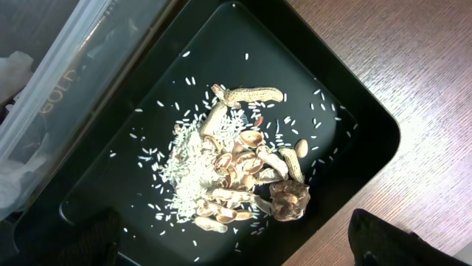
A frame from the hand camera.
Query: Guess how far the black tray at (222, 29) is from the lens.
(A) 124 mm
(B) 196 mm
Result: (B) 196 mm
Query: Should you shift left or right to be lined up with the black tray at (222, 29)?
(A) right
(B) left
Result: (B) left
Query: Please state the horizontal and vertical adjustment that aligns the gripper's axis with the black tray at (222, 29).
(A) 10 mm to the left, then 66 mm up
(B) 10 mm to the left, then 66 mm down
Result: (A) 10 mm to the left, then 66 mm up
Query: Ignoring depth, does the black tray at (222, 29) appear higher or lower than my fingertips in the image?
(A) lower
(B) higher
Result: (B) higher
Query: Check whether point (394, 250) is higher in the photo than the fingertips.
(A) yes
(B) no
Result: (B) no
